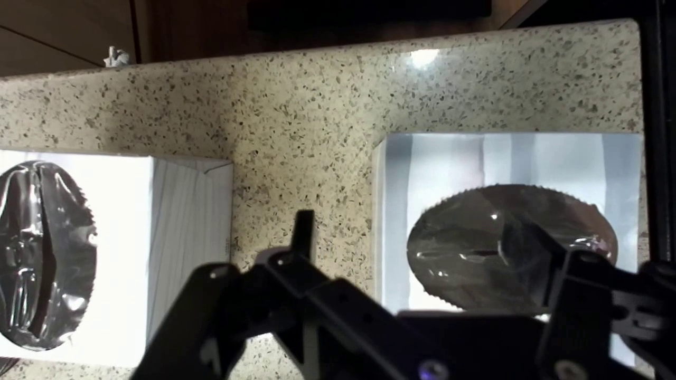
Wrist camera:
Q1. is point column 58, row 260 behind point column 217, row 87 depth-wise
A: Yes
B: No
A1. B

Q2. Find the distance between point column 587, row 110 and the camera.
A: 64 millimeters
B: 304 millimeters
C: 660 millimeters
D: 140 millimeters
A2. B

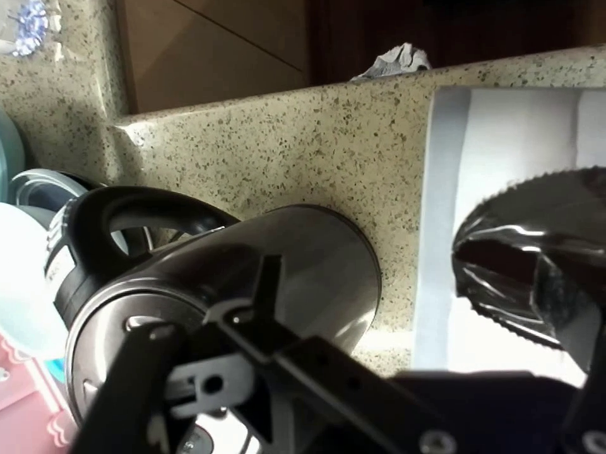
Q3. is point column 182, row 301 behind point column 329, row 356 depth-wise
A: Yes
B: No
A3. A

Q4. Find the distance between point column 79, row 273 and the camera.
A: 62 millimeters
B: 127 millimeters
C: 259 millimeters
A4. C

